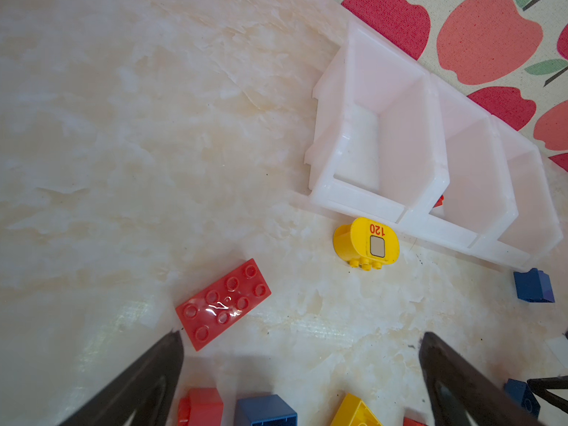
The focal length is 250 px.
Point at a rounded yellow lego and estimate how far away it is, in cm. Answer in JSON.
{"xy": [365, 242], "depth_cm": 24.0}
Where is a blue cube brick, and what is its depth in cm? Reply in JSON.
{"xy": [533, 283], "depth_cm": 37.0}
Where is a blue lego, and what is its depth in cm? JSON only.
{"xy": [518, 391], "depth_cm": 29.4}
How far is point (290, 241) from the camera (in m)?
0.24
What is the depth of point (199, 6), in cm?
27.6
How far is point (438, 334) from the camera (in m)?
0.29
